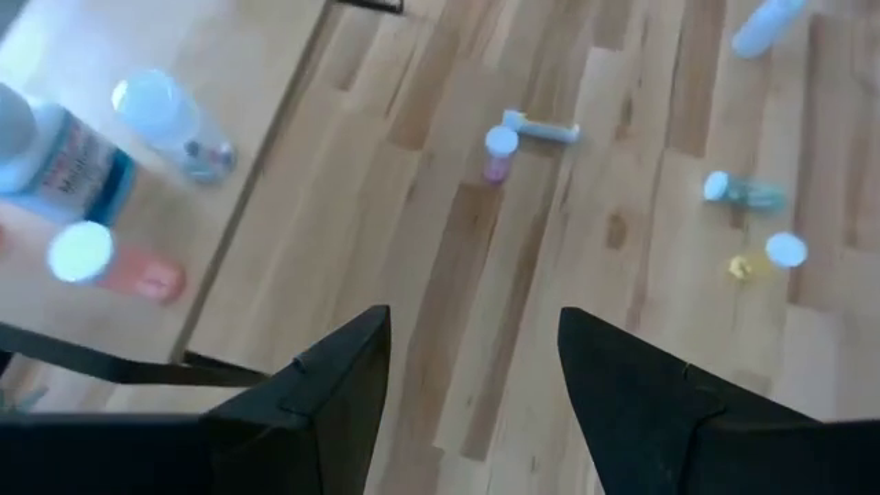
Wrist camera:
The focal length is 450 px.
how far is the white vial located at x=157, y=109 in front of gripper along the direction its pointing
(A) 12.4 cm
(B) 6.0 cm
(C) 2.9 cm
(A) 12.4 cm
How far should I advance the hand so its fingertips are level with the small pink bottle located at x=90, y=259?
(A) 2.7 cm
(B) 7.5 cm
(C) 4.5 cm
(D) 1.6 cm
(B) 7.5 cm
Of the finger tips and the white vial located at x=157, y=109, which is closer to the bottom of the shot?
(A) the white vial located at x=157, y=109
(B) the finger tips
(B) the finger tips
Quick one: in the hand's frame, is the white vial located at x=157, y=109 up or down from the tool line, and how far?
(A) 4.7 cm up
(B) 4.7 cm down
(A) 4.7 cm up
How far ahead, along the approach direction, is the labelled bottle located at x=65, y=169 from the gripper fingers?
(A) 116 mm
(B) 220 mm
(A) 116 mm
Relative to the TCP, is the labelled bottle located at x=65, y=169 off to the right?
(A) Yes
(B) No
(B) No
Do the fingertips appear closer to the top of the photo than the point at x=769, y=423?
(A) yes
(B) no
(A) yes
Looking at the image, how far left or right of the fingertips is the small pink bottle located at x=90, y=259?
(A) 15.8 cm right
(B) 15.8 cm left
(B) 15.8 cm left
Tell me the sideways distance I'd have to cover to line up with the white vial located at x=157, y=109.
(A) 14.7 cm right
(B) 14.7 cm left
(B) 14.7 cm left
